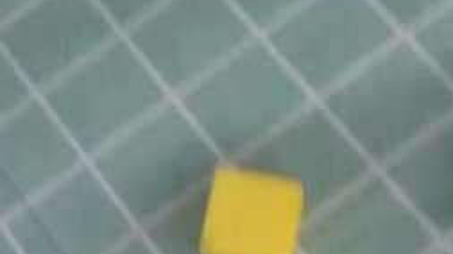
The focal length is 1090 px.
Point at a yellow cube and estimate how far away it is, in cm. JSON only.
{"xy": [253, 213], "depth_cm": 43.2}
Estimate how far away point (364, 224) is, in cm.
45.8
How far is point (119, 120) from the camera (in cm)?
49.4
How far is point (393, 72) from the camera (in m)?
0.478
